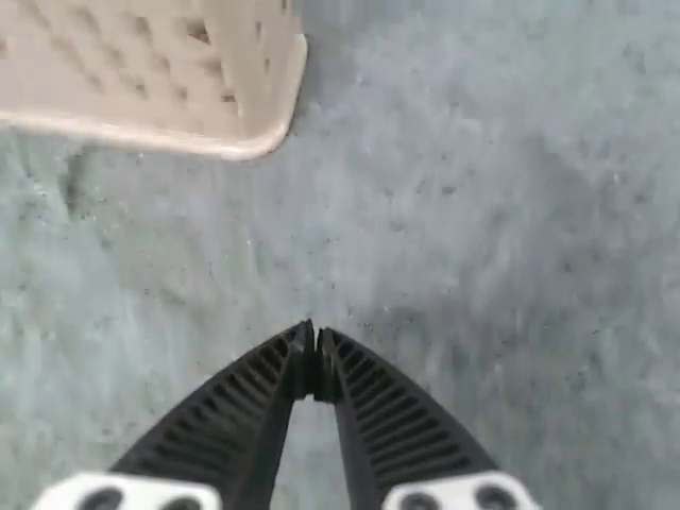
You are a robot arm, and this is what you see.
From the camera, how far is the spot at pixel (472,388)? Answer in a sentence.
The distance from the camera to the spot at pixel (472,388) is 16.6 centimeters.
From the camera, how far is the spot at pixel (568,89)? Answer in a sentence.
The distance from the camera to the spot at pixel (568,89) is 19.5 centimeters.
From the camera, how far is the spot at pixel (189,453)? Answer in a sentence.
The distance from the camera to the spot at pixel (189,453) is 8.3 centimeters.
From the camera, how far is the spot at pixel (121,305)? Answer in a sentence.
The distance from the camera to the spot at pixel (121,305) is 18.6 centimeters.
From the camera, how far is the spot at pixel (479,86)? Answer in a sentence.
The distance from the camera to the spot at pixel (479,86) is 19.8 centimeters.
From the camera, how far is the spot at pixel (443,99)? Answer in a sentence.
The distance from the camera to the spot at pixel (443,99) is 19.8 centimeters.
